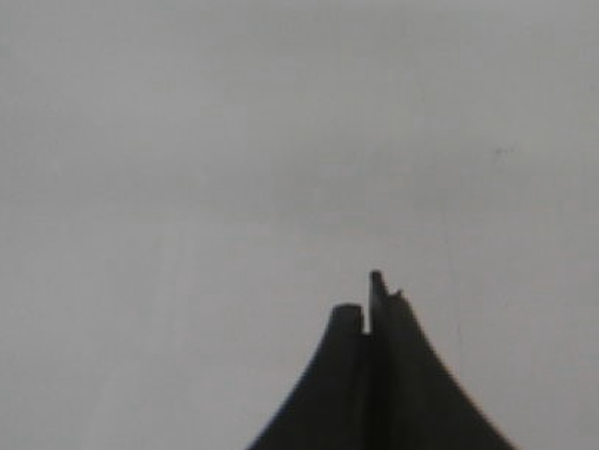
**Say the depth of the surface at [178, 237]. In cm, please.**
37.4 centimeters

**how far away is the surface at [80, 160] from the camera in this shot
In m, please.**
0.371 meters

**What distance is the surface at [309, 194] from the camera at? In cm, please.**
35.5 centimeters

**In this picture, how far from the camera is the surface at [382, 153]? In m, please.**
0.342 meters

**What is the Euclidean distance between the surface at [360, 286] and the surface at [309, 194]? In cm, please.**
5.3 centimeters

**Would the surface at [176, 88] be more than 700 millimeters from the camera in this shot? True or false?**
False

